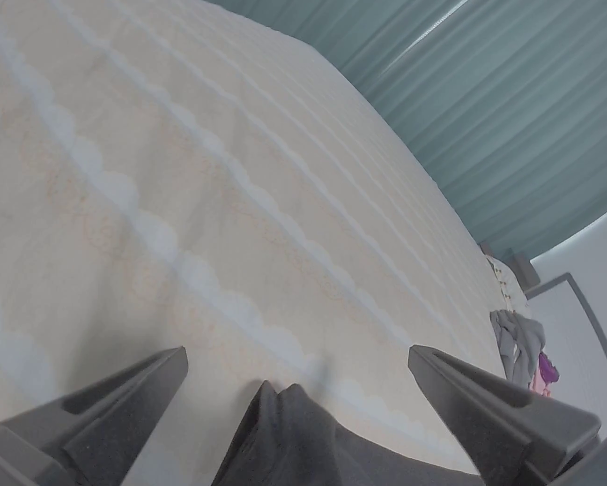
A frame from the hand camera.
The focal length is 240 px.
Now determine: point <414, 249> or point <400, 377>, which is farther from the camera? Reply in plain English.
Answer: Point <414, 249> is the farther one.
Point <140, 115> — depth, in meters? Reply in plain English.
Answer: The depth is 0.126 metres.
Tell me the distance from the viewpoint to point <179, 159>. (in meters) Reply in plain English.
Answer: Approximately 0.134 metres.
